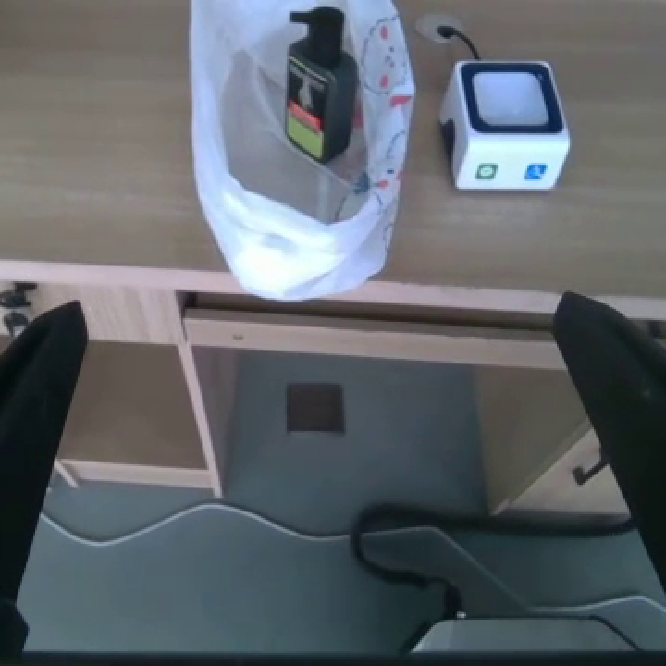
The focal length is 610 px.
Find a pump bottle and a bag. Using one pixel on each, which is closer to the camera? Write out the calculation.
Pump bottle: pixel (322, 93), depth ~ 50.8 cm
Bag: pixel (289, 222), depth ~ 41.9 cm
Depths: 41.9 < 50.8
Closer to the camera: bag
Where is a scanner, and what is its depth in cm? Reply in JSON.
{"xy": [505, 121], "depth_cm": 52.0}
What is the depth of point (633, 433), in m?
0.101
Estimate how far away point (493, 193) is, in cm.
55.0
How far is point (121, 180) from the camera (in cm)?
55.9
